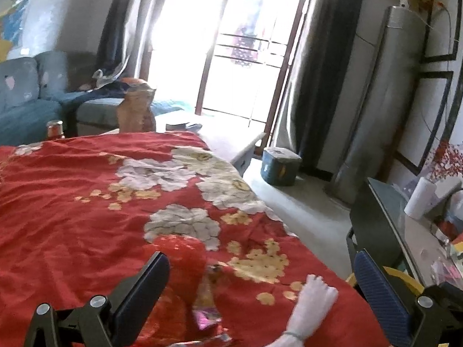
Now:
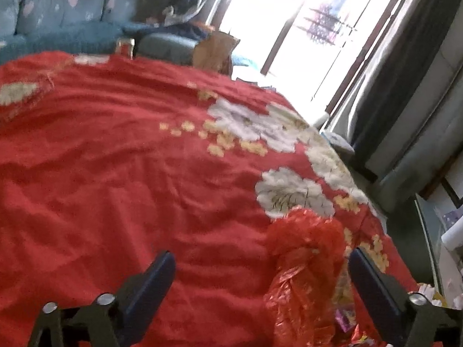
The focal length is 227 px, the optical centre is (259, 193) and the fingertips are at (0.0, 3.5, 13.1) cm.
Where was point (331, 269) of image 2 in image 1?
[188, 280]
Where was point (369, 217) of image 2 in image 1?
[264, 224]
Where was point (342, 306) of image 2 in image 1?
[204, 309]
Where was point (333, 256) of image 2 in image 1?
[191, 269]
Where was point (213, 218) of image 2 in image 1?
[109, 258]
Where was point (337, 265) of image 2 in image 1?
[197, 276]
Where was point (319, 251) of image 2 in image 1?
[174, 268]
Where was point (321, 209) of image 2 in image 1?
[206, 231]
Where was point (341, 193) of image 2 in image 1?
[230, 210]
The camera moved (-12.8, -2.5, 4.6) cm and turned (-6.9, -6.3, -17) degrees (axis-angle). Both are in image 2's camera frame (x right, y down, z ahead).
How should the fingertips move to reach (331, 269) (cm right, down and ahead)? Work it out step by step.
Match in image 1: (188, 280)
Lens distortion: too large to triangulate
Depth ≈ 17.8 cm
Right of the camera ≈ 6.2 cm
Down from the camera ≈ 6.5 cm
From the fingertips = (right, down, depth) - fingertips = (6.2, 6.5, 17.8) - (0.0, 3.5, 13.1) = (6.2, 3.0, 4.7) cm
Is that point where the fingertips would close? no
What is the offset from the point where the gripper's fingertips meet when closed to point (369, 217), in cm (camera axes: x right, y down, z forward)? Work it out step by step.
Match in image 1: (264, 224)
Lens distortion: too large to triangulate
Depth ≈ 31.7 cm
Right of the camera ≈ 17.0 cm
Down from the camera ≈ 3.8 cm
From the fingertips = (right, down, depth) - fingertips = (17.0, 3.8, 31.7) - (0.0, 3.5, 13.1) = (17.0, 0.3, 18.6) cm
Is that point where the fingertips would close? no
